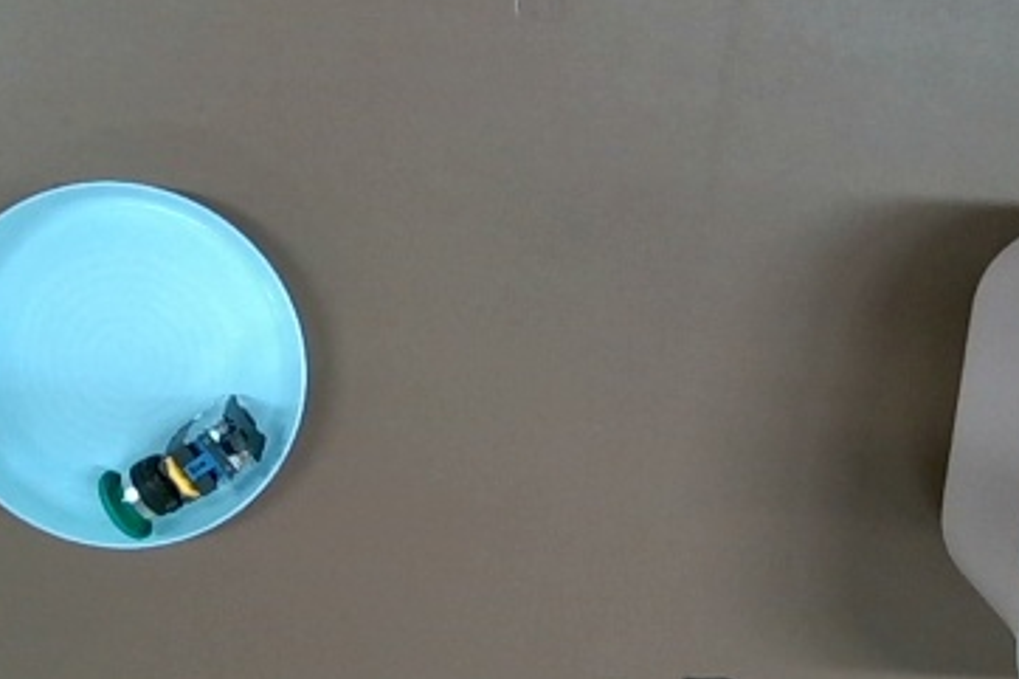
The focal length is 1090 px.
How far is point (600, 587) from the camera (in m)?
0.574
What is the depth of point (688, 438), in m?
0.559
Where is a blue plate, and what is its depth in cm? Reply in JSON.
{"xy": [108, 308], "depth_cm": 54.4}
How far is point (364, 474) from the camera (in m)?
0.562
